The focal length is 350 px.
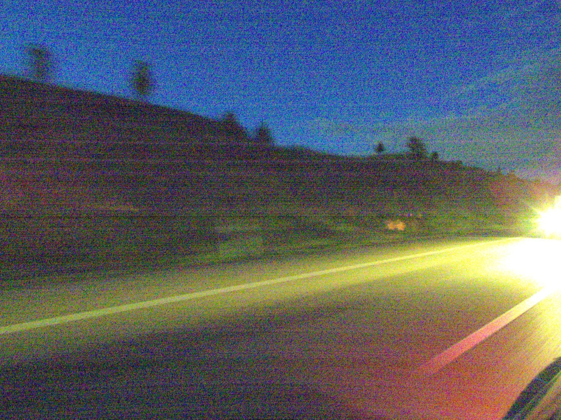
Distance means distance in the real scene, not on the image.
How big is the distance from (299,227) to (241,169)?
19.4ft

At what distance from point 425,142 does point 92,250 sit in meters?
49.8

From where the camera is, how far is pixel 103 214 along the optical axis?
502 inches

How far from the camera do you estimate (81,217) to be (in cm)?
1215

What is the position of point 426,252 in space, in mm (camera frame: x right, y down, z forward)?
(4891, 1378, 11972)

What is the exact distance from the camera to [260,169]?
23091 millimetres

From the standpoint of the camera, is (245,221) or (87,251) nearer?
(87,251)

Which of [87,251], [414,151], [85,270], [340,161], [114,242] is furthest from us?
[414,151]

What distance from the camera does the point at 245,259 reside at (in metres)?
10.1

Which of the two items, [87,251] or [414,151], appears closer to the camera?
[87,251]

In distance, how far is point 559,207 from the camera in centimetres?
1977

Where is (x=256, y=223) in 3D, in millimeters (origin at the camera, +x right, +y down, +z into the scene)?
(-1178, 617, 16978)

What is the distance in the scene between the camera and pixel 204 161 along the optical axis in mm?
20842

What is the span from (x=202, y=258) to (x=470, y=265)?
7.12 m

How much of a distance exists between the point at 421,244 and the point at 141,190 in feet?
39.8

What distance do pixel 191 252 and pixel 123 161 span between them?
7612 mm

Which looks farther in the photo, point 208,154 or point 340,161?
point 340,161

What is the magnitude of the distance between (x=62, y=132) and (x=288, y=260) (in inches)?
513

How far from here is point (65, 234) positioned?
428 inches

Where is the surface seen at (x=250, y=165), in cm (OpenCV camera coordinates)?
(-204, -291, 2320)

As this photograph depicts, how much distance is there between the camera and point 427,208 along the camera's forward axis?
100 feet

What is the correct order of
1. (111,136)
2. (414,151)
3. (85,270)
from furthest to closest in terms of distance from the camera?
(414,151) > (111,136) > (85,270)

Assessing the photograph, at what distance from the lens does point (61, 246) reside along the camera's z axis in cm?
1051
